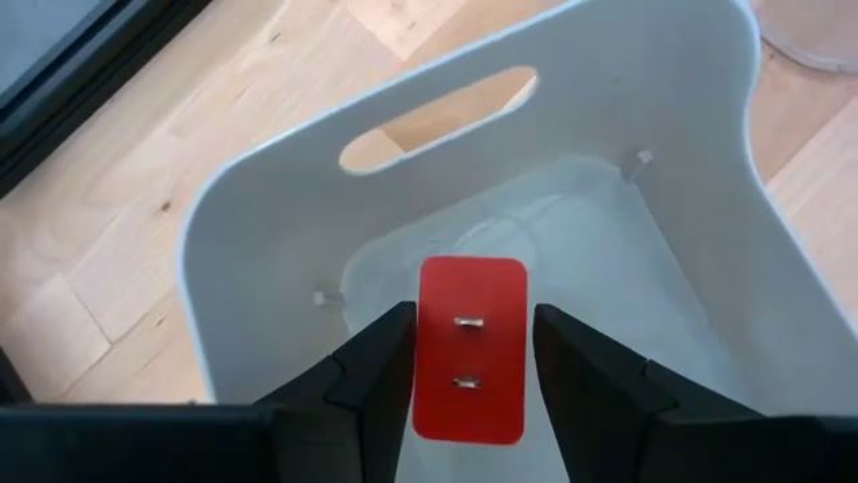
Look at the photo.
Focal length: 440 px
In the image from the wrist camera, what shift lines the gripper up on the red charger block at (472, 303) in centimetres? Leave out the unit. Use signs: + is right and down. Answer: -0.1, -0.6
